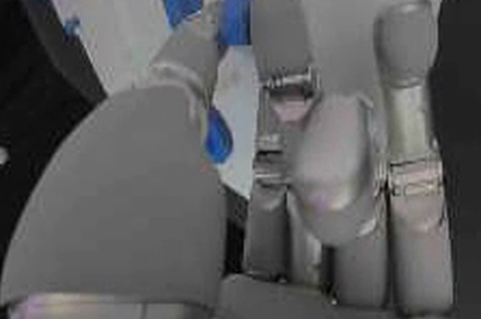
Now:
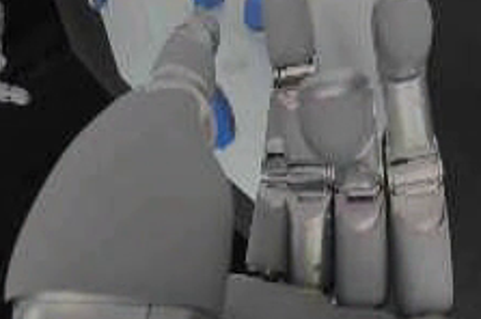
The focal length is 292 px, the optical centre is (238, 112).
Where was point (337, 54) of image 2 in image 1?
[336, 59]
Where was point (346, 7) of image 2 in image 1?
[349, 9]
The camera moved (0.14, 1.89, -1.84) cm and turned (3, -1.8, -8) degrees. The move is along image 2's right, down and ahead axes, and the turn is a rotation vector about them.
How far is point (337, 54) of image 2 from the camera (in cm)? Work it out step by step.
Same point in image 1: (336, 59)
Lens distortion: too large to triangulate
Estimated depth ≈ 14.6 cm
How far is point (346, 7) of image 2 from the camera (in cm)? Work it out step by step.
Same point in image 1: (349, 9)
Lens distortion: too large to triangulate
Estimated depth ≈ 12.9 cm
